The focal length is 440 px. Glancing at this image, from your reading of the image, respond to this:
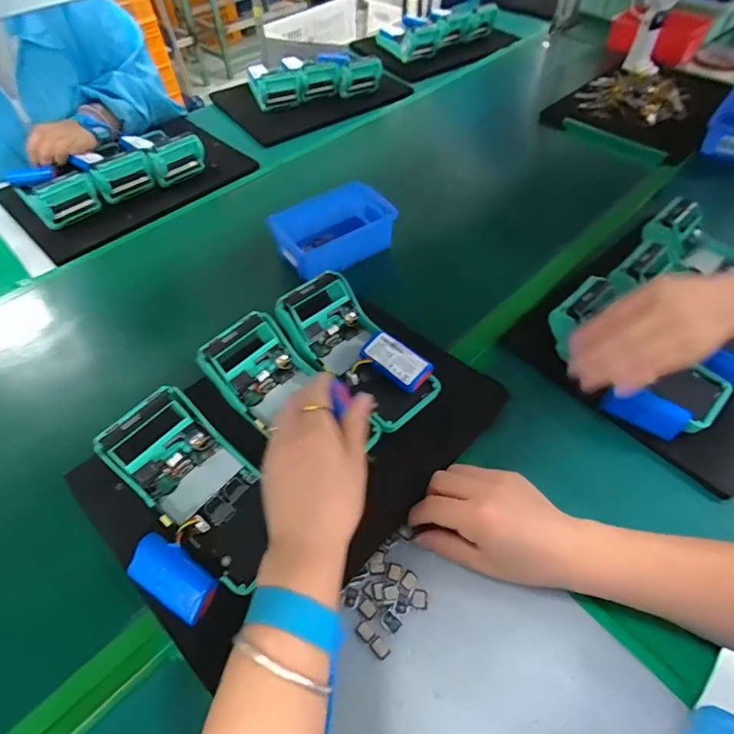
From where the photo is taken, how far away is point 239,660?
244 mm

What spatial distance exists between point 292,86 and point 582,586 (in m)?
0.90

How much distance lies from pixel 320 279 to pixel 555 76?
117.5cm

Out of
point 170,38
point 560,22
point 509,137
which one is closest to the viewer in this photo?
point 560,22

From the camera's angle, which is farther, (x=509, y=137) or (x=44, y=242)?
(x=509, y=137)

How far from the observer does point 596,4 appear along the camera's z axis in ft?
3.51

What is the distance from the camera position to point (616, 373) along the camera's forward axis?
1.282ft

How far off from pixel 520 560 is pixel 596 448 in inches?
6.49

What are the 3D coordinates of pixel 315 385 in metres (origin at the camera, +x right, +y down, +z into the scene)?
(-0.041, 0.014, 0.351)

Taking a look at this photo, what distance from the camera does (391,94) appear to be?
2.867 ft

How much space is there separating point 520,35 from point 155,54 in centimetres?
155.9

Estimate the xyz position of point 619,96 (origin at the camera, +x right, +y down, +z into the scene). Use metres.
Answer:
(0.450, -0.481, 0.780)

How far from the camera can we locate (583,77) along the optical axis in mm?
1182

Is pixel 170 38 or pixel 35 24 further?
pixel 170 38

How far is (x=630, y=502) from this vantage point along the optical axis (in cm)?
41.7

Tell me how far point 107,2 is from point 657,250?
93.9cm

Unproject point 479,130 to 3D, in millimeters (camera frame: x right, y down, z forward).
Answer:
(371, -781, 1447)

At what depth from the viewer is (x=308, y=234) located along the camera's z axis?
0.57m

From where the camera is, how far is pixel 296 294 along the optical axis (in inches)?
16.89

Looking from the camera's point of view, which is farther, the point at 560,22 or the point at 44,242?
the point at 560,22

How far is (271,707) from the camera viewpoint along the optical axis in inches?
9.08

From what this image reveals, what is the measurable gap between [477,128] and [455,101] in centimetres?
17.5

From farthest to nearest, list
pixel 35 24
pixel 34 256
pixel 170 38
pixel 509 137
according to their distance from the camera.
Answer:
pixel 170 38, pixel 509 137, pixel 35 24, pixel 34 256
